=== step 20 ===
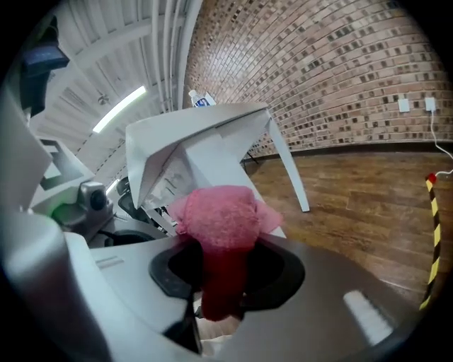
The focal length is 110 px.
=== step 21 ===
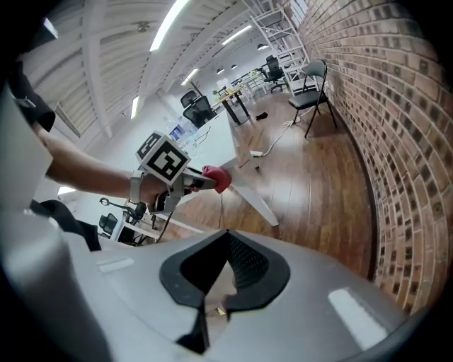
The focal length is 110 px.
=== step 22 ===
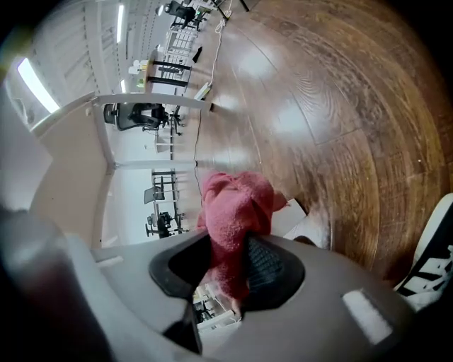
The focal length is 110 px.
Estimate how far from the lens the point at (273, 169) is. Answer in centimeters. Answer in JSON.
{"value_cm": 29.6}
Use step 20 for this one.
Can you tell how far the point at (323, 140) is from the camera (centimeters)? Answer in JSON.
{"value_cm": 87.7}
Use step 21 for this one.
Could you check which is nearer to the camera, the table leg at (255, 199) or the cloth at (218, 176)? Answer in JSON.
{"value": "cloth"}
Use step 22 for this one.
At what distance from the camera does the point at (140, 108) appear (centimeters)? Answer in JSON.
{"value_cm": 112.7}
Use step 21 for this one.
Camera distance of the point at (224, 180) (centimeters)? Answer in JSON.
{"value_cm": 30.1}
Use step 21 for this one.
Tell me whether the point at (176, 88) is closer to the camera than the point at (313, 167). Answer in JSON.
{"value": false}
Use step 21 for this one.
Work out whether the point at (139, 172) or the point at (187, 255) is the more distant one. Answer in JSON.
{"value": "point at (139, 172)"}
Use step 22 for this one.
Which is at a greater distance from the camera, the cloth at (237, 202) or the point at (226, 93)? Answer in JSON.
{"value": "point at (226, 93)"}
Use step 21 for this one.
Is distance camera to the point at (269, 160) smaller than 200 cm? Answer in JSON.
{"value": true}
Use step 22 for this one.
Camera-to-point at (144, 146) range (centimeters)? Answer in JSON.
{"value_cm": 380.5}
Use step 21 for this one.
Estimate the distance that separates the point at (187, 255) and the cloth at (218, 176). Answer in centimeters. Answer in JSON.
{"value_cm": 23.9}
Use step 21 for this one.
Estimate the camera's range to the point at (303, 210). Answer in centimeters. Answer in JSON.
{"value_cm": 73.3}
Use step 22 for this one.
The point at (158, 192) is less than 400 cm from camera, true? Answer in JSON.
{"value": true}
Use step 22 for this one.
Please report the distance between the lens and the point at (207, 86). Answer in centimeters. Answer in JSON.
{"value_cm": 61.4}
